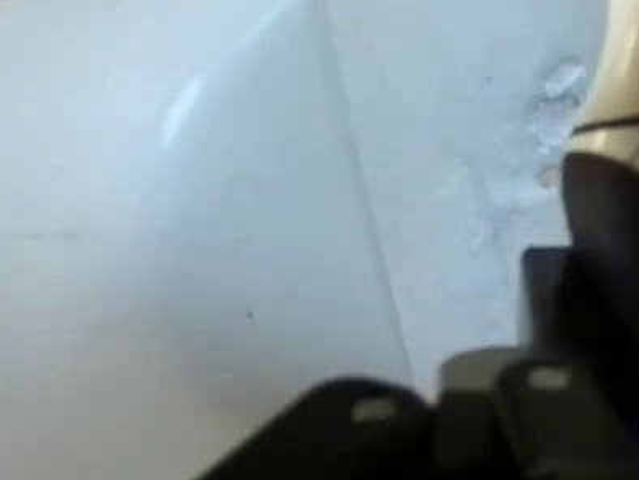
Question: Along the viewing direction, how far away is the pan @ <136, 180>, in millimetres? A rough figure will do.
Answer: 326

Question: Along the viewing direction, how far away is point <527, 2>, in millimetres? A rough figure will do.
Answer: 296

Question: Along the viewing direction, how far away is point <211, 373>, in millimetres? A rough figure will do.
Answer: 328

